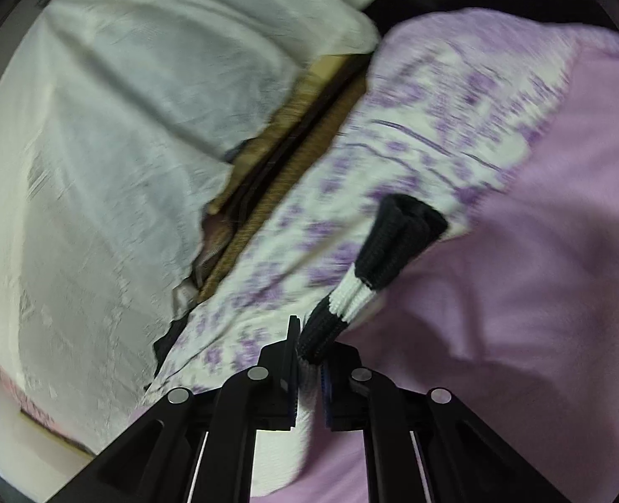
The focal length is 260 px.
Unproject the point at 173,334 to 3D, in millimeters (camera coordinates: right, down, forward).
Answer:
(-366, 221, 599)

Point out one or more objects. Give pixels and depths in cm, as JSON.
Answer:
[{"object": "striped cuff", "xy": [374, 275], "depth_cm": 6.7}]

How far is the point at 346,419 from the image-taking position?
0.06 m

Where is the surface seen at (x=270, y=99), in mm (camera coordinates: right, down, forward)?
(-73, -284, 420)

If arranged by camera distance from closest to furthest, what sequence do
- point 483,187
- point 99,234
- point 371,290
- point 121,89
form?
point 371,290, point 483,187, point 121,89, point 99,234

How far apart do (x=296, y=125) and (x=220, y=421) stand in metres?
0.50

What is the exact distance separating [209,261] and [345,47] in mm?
547

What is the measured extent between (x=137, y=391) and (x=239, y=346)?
2.387 feet

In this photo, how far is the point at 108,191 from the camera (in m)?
0.42

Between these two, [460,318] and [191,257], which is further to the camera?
[191,257]

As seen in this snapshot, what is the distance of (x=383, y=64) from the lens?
291 millimetres

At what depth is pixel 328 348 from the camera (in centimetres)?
8.4

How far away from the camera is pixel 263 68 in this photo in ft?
1.30

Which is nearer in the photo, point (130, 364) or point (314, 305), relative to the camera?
point (314, 305)

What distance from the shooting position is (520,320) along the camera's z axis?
3.22 inches

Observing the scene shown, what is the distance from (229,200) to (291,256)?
1.017 feet

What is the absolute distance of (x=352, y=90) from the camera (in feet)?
1.39

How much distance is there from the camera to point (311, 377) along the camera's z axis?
9.0 cm
